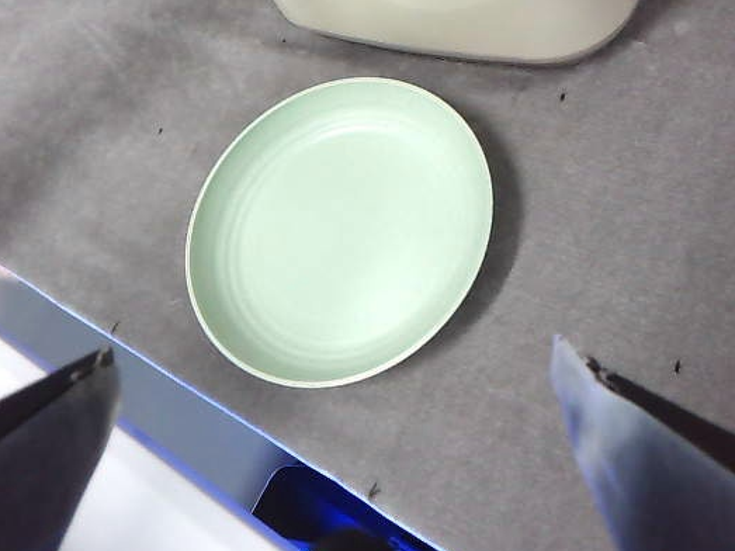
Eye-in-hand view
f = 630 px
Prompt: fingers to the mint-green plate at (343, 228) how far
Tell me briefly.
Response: From the end effector fingertips to the mint-green plate at (343, 228) it is 26.1 centimeters.

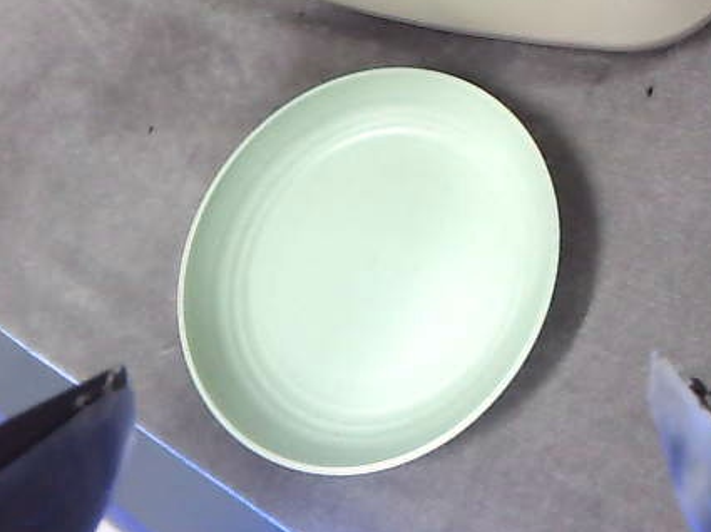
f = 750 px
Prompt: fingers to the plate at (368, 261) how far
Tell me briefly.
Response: From the end effector fingertips to the plate at (368, 261) it is 23.8 centimeters.

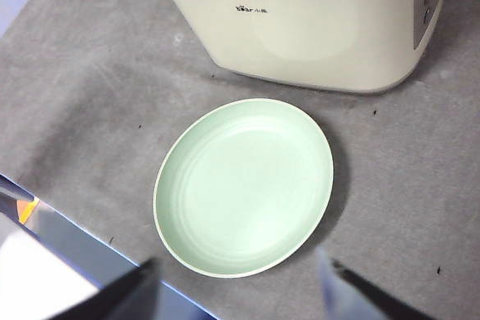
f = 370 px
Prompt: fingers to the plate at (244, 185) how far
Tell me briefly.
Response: From the end effector fingertips to the plate at (244, 185) it is 26.1 centimeters.

